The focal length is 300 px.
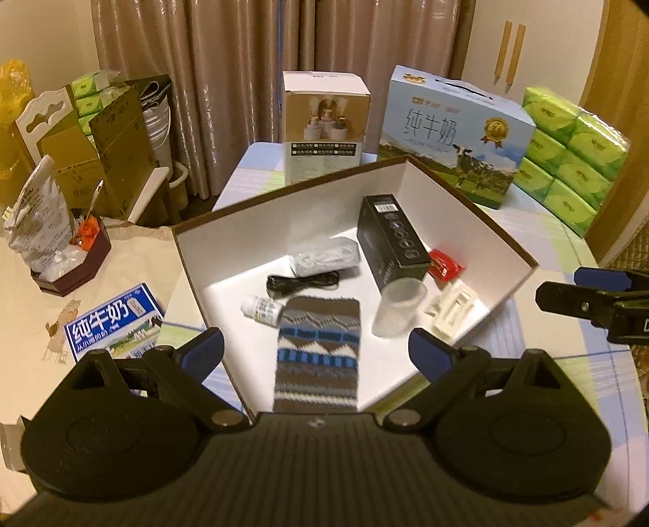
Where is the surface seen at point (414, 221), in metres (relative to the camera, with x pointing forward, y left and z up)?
(0.452, -0.151, 0.055)

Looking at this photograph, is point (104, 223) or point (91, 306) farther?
point (104, 223)

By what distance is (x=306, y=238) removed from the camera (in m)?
0.412

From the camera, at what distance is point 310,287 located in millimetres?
384

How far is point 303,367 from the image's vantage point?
291 mm

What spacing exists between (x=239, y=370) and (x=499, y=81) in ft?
3.580

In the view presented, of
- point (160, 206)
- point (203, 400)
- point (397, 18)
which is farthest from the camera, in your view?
point (160, 206)

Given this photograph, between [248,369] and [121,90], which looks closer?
[248,369]

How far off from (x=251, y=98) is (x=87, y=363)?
4.642 feet

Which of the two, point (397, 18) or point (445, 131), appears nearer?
point (445, 131)

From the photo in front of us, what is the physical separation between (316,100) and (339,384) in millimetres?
378

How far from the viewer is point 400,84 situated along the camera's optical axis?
0.421 metres

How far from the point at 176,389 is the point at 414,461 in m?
0.061

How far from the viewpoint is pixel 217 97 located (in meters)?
1.232

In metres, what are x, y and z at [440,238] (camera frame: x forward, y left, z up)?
(0.414, -0.179, 0.027)

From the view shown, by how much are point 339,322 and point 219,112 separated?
4.377 feet

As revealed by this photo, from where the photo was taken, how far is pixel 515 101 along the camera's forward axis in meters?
0.685

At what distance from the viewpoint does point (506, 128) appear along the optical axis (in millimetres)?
404

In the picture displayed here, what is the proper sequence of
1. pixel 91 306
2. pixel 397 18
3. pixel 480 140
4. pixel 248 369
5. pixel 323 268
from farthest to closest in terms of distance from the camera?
pixel 397 18
pixel 91 306
pixel 480 140
pixel 323 268
pixel 248 369

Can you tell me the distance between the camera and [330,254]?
1.234ft

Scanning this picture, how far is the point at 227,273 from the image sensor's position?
37.5cm

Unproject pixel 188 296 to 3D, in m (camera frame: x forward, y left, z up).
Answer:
(0.364, 0.167, -0.050)

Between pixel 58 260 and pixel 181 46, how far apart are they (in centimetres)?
102.4
